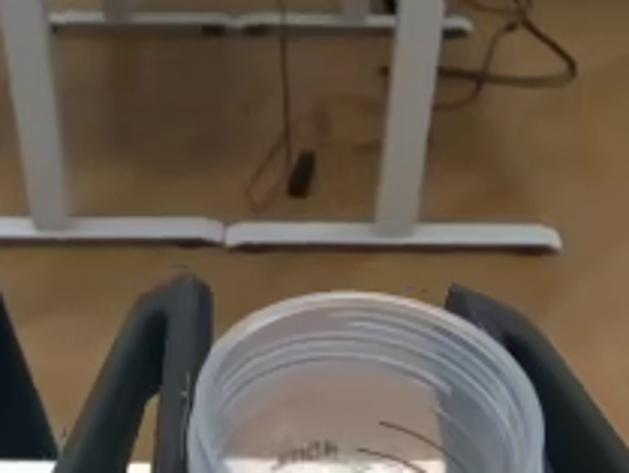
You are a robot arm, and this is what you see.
camera-to-surface at x=197, y=260 distance ... 1.7 metres.
the surface at x=561, y=302 distance from lens ... 1.6 metres.
lens-to-surface at x=233, y=248 distance ... 1.7 metres.
the surface at x=85, y=227 depth ... 1.7 metres.
true distance the surface at x=477, y=109 to the surface at x=85, y=227 ... 0.9 metres.
